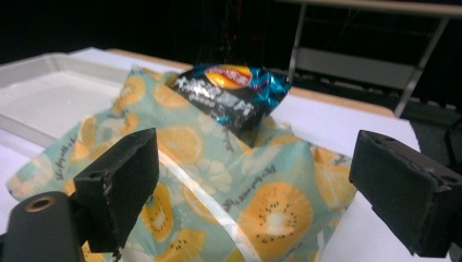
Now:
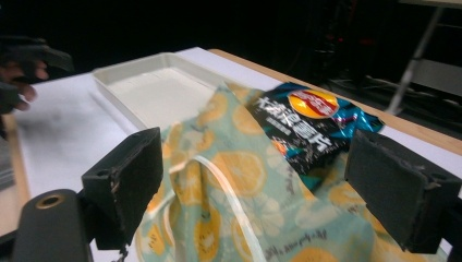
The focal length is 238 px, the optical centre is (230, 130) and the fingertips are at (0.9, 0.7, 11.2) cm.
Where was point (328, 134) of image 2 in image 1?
[249, 100]
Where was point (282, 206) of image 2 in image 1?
[227, 165]
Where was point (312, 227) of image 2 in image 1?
[260, 169]
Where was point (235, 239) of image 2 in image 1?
[190, 203]
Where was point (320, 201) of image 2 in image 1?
[260, 148]
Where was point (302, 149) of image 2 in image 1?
[229, 115]
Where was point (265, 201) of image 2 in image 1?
[209, 165]
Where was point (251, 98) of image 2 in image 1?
[168, 79]
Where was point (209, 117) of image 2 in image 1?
[127, 101]
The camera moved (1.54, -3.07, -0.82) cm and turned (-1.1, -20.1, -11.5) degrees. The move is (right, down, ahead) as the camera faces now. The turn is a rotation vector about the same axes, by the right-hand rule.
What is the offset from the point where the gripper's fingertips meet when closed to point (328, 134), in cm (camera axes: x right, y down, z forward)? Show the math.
Match in image 1: (249, 100)
Lens distortion: small
Corrected for the turn = (249, 100) rotated by (1.1, 20.1, 11.5) degrees = (346, 106)
Disparity in y = 106 - 134 = -28 px
Pixels from centre = 106 - 130 = -24 px
Depth = (focal length * move down - pixels from centre * move ahead) / disparity = (238 * (-3.07) - (-24) * (-0.82)) / (-28) = (-730.66 - 19.68) / (-28) = -750.34 / (-28) = 26.8 cm
Right of the camera = (x - centre x) * depth / focal length = (328 - 230) * 26.8 / 238 = 11.0 cm
Down from the camera = (y - centre y) * depth / focal length = (134 - 130) * 26.8 / 238 = 0.5 cm
Offset = (right, down, depth) - fingertips = (11.0, 0.5, 26.8) - (0.9, 0.7, 11.2) = (10.1, -0.2, 15.6) cm
If I closed now, would that point be between the fingertips? no
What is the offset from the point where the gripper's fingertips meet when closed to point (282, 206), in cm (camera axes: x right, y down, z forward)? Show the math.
Match in image 1: (227, 165)
Lens distortion: small
Corrected for the turn = (227, 165) rotated by (1.1, 20.1, 11.5) degrees = (306, 169)
Disparity in y = 169 - 206 = -37 px
Pixels from centre = 169 - 130 = 39 px
Depth = (focal length * move down - pixels from centre * move ahead) / disparity = (238 * (-3.07) - 39 * (-0.82)) / (-37) = (-730.66 - (-31.98)) / (-37) = -698.68 / (-37) = 18.9 cm
Right of the camera = (x - centre x) * depth / focal length = (282 - 230) * 18.9 / 238 = 4.1 cm
Down from the camera = (y - centre y) * depth / focal length = (206 - 130) * 18.9 / 238 = 6.0 cm
Offset = (right, down, depth) - fingertips = (4.1, 6.0, 18.9) - (0.9, 0.7, 11.2) = (3.2, 5.3, 7.7) cm
If I closed now, would that point be between the fingertips? no
